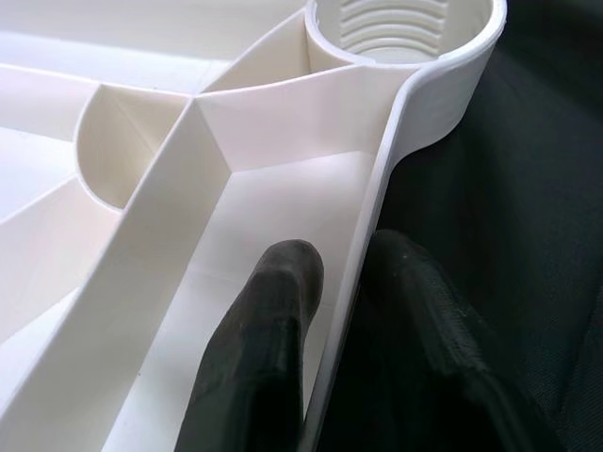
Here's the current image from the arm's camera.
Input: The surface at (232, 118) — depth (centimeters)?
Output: Approx. 13.1 cm.
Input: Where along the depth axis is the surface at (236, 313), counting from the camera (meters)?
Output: Approx. 0.067 m.
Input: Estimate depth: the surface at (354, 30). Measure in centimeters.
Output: Approx. 14.2 cm.
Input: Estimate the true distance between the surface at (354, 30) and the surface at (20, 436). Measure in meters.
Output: Approx. 0.156 m.
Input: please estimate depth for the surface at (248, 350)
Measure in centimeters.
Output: Approx. 5.9 cm.
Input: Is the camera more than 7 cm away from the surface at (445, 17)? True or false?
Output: True.
